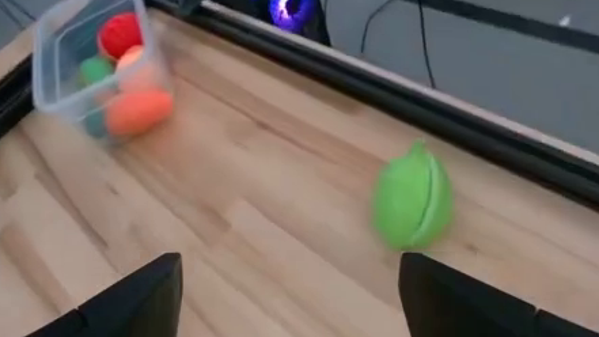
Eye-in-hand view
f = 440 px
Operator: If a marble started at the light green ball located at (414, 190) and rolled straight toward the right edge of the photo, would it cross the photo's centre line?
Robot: no
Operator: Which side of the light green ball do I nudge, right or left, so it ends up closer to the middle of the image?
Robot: right
